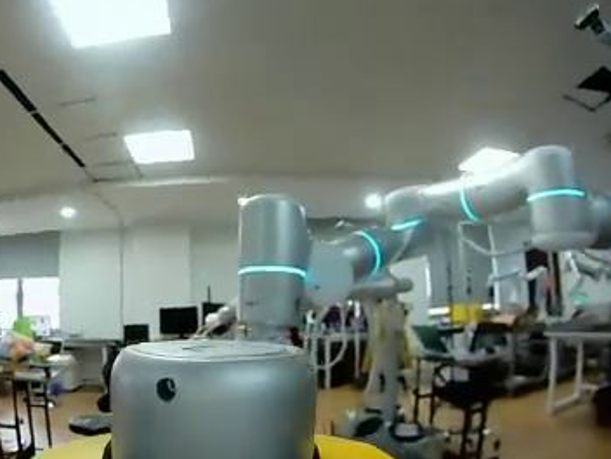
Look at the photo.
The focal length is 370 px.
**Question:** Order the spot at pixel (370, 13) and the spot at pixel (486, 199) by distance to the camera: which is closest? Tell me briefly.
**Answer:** Closer: the spot at pixel (486, 199)

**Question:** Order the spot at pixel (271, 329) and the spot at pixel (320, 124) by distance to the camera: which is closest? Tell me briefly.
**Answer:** Closer: the spot at pixel (271, 329)

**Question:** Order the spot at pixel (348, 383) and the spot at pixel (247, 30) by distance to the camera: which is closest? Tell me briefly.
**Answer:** Closer: the spot at pixel (247, 30)

